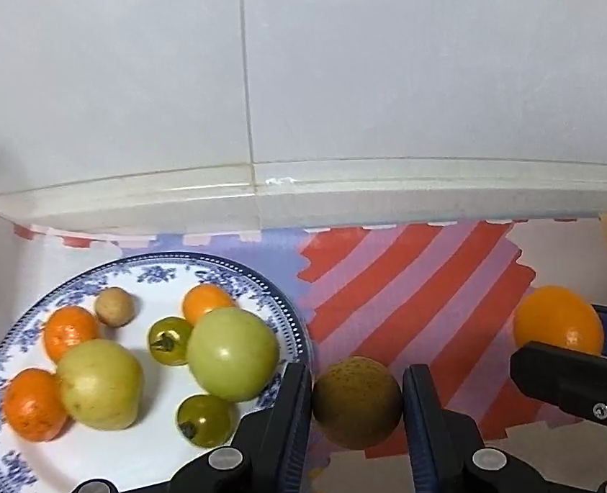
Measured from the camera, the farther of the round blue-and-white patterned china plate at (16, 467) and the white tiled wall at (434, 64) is the white tiled wall.
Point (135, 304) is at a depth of 29.4 centimeters.
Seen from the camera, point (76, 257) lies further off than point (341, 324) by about 4.7 centimeters.
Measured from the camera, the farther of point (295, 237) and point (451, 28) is point (295, 237).
